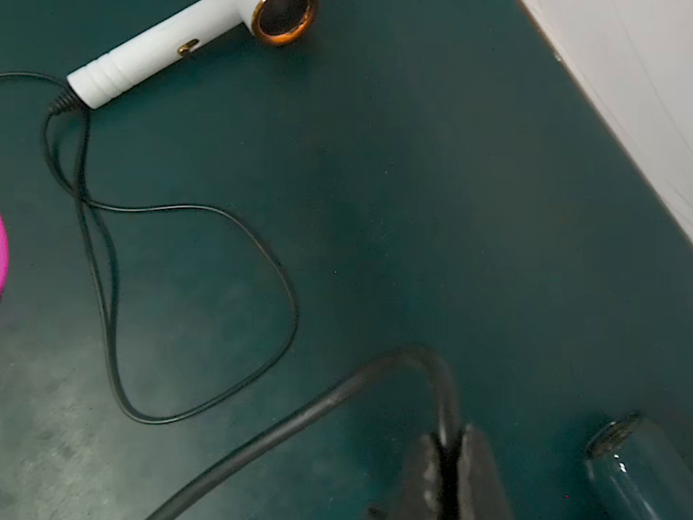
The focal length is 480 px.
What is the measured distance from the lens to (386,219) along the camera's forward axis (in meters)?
0.484

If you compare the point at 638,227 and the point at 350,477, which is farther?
the point at 638,227

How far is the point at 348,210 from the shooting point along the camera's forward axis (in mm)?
488

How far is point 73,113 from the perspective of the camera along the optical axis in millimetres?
516

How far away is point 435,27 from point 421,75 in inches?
2.78

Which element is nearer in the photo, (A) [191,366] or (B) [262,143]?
(A) [191,366]

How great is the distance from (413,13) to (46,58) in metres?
0.388

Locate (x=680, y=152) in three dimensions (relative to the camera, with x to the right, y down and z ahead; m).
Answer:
(0.359, -0.105, 0.450)

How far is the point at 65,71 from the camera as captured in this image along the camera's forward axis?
0.529 metres

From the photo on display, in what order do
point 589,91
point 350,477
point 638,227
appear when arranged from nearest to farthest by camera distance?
point 350,477
point 638,227
point 589,91

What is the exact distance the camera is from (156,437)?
442 millimetres

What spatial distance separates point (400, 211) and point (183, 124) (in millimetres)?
234

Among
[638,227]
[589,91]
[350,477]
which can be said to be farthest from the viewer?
[589,91]

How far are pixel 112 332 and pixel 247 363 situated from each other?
0.113m

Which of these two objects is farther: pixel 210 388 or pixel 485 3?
pixel 485 3

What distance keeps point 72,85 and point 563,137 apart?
19.88 inches

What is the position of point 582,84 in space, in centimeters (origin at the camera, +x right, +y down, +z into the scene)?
(29.5, -20.3, 53.6)

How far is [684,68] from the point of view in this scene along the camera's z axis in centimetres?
40.3

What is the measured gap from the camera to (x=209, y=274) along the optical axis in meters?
0.474

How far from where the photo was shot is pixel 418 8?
554 millimetres

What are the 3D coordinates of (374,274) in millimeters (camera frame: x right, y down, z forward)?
(32, 10, 471)

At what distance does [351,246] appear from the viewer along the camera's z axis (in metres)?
0.478

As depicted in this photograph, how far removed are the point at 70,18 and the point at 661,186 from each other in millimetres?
672
